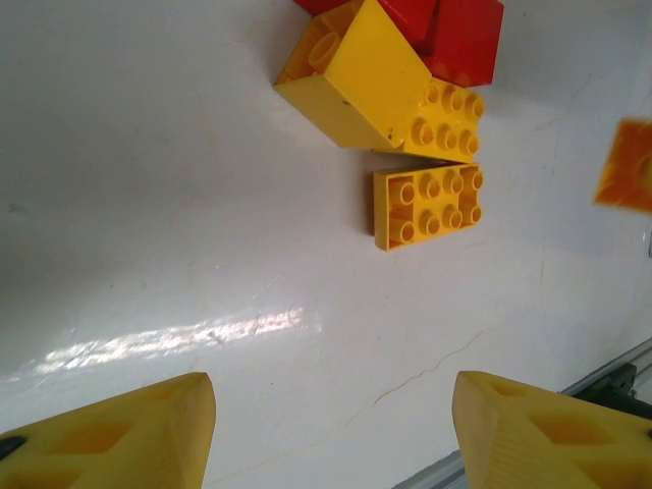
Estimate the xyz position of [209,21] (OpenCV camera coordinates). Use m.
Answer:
(-0.036, -0.069, 0.124)

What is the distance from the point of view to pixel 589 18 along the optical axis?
10.46 inches

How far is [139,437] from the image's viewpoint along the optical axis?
64 millimetres

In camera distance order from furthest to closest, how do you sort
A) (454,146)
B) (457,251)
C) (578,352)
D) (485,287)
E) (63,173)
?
(578,352) > (485,287) > (457,251) > (454,146) > (63,173)

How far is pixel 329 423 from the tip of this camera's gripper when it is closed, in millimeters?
109

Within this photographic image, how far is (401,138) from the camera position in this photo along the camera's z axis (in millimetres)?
139

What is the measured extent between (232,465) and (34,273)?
0.106 metres

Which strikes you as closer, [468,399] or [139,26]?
[468,399]

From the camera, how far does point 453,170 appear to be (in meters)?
0.181

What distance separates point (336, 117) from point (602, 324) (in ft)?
1.309

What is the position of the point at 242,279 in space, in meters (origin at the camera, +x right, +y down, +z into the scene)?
(-0.031, 0.013, 0.148)

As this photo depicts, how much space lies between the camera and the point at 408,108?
13.8 cm

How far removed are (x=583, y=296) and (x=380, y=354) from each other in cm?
25.3

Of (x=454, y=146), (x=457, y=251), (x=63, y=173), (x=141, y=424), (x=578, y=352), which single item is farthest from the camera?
(x=578, y=352)

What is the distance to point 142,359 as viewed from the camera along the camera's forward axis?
13.1 centimetres

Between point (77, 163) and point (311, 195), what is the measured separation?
0.080 metres

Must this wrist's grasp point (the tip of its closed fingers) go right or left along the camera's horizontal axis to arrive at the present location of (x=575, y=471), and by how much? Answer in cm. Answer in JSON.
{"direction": "right", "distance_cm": 3.2}

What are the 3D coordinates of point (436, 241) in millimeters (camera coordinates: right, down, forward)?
(58, -1, 212)

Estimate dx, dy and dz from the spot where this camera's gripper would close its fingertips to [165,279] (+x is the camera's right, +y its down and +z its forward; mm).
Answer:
(-54, -23, 37)

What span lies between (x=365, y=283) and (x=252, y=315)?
0.058 m

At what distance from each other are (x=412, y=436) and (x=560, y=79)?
0.803 feet

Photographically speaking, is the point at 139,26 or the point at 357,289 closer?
the point at 139,26

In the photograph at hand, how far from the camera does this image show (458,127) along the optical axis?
6.91 inches

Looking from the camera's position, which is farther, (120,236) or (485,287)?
(485,287)

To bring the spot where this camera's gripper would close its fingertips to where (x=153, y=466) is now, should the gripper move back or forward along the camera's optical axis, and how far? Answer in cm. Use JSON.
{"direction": "back", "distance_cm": 2.8}

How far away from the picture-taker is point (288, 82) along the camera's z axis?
13.2 centimetres

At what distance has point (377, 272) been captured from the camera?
0.190m
